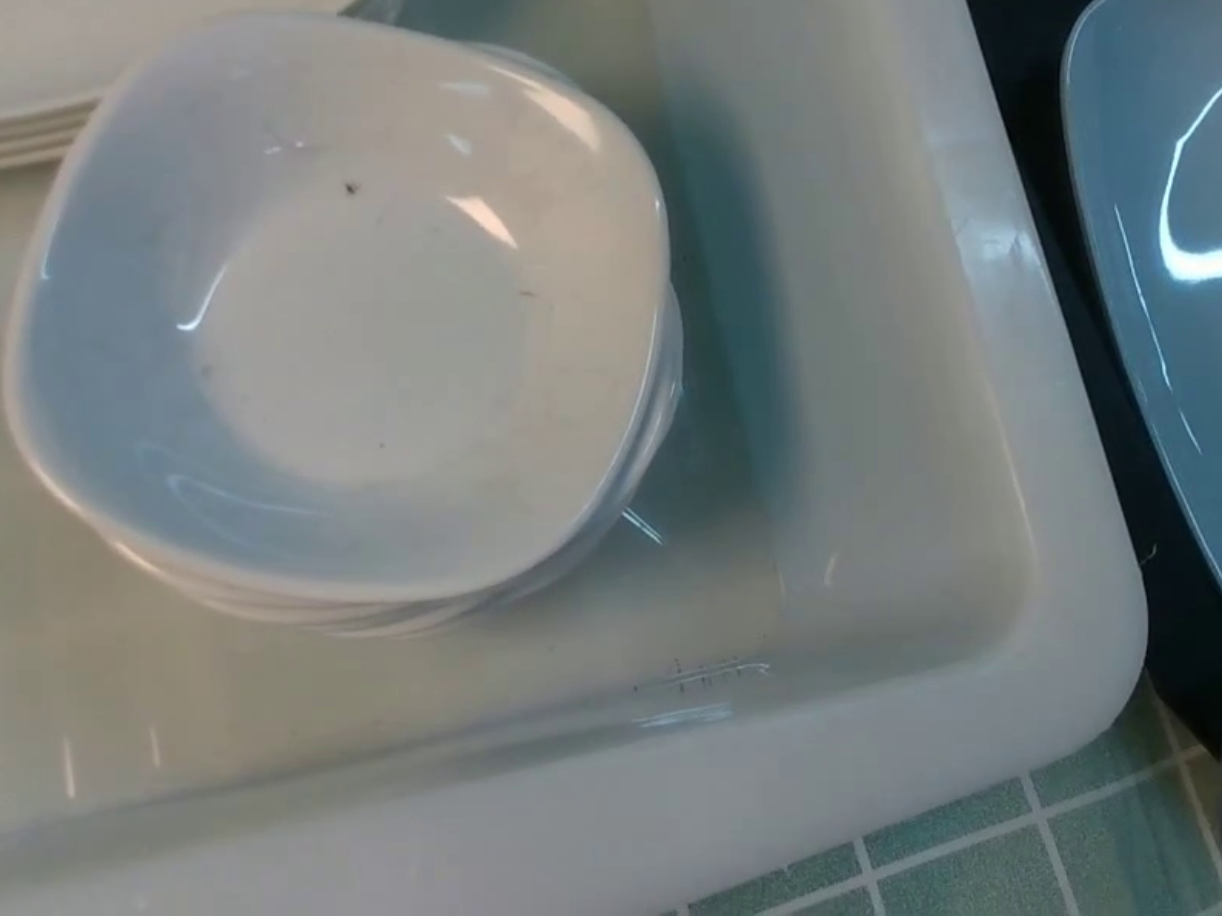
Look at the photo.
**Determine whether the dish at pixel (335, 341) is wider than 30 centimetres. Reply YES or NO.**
NO

